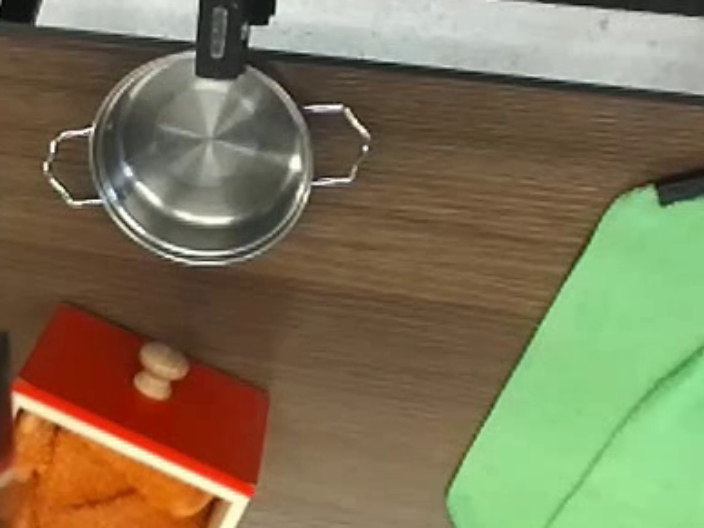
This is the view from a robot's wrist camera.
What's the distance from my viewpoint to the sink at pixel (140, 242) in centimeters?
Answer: Not in frame
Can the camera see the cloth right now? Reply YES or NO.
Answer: YES
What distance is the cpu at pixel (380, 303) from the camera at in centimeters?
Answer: Cpu not visible
